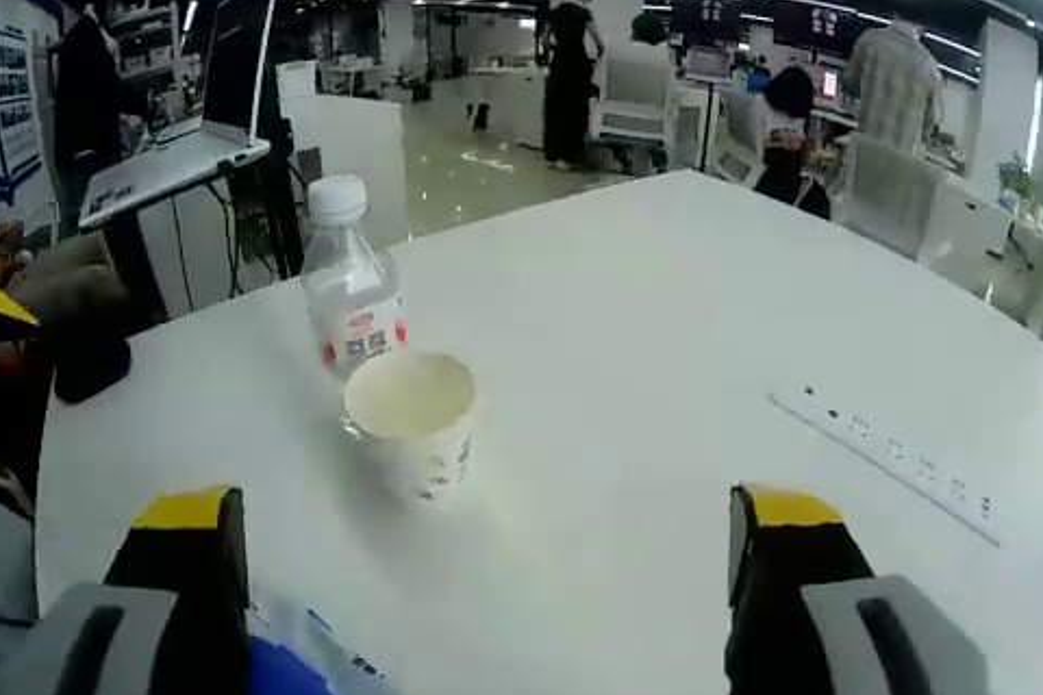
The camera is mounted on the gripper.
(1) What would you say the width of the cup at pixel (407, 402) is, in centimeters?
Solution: ~6.6 cm
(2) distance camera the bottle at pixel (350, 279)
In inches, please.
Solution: ~9.7 in
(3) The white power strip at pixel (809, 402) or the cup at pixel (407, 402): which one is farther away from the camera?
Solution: the white power strip
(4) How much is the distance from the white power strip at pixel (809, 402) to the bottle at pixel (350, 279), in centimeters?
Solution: ~37.6 cm
